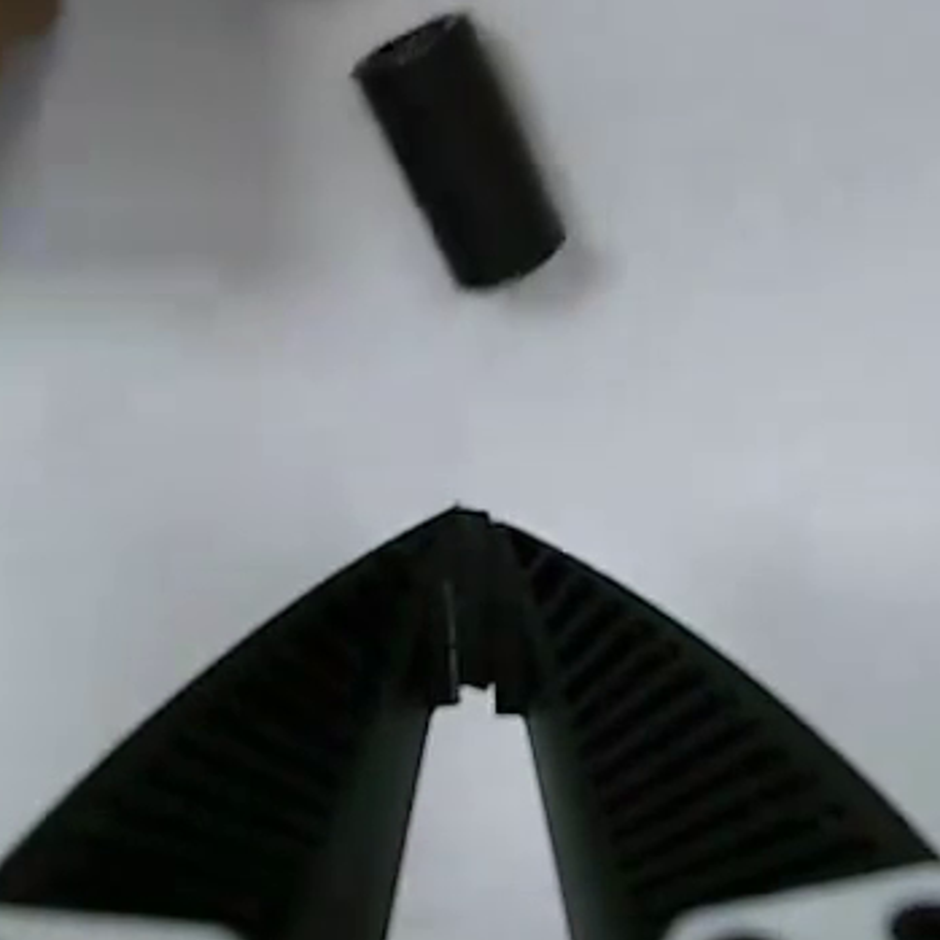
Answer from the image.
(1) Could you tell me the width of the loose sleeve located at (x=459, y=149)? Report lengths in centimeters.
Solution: about 1.8 cm
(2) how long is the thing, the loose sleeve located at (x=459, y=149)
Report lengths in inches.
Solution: about 1.4 in
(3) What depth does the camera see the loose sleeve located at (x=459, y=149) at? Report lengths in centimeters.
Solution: about 16.7 cm
